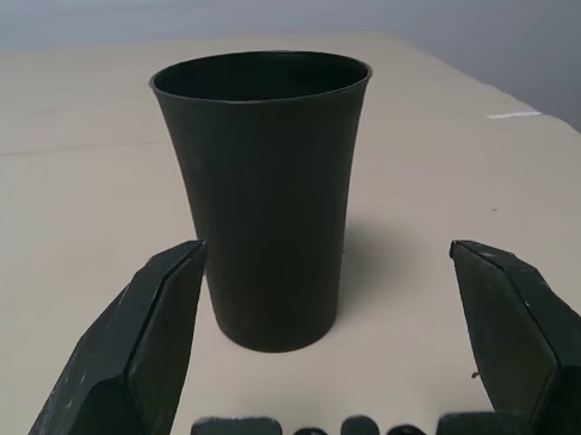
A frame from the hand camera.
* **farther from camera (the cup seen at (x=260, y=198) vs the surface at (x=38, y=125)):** The surface at (x=38, y=125)
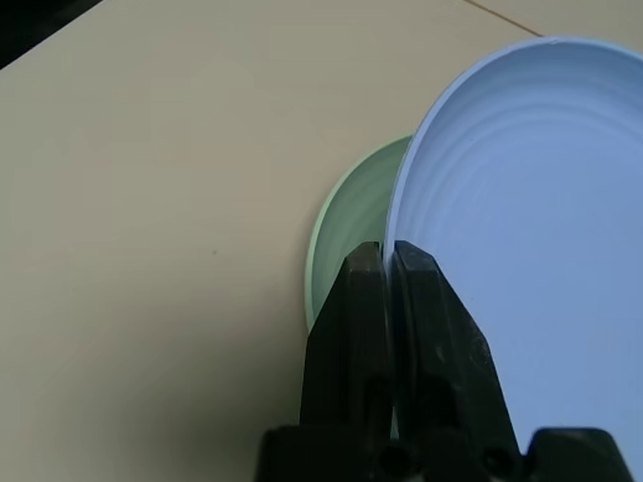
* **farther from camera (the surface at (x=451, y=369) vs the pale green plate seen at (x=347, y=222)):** The pale green plate seen at (x=347, y=222)
